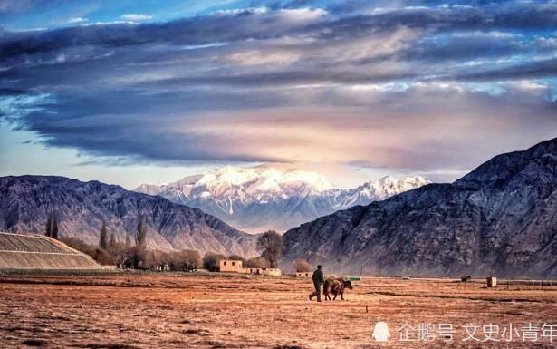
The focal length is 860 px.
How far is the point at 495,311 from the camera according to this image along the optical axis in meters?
41.7

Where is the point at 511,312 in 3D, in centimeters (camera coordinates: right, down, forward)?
(1102, 652, 4090)

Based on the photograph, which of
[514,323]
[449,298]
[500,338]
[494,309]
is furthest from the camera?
[449,298]

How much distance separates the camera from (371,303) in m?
48.2

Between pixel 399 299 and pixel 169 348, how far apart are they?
33.8m

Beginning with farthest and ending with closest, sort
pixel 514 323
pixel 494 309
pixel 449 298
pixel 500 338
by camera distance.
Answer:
1. pixel 449 298
2. pixel 494 309
3. pixel 514 323
4. pixel 500 338

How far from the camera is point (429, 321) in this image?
33862mm

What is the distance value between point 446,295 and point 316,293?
709 inches

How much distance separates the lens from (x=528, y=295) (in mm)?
68427

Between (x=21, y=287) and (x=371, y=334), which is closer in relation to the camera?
(x=371, y=334)

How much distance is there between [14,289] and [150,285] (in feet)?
52.2

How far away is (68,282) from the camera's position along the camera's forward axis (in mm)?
78069

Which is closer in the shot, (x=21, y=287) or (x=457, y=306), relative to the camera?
(x=457, y=306)

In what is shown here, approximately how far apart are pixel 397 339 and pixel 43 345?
10.2 m

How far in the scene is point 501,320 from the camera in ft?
114

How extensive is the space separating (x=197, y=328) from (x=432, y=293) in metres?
44.7

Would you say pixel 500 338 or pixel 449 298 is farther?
pixel 449 298

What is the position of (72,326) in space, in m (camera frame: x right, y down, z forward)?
(-6.59, 4.86, 27.66)

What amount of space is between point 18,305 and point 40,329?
13.1 m

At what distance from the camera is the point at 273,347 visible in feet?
76.1

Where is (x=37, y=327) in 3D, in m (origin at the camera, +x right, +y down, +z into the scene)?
(-7.45, 4.73, 26.77)

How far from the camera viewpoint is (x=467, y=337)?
26.5 m

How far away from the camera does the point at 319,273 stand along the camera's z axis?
1896 inches
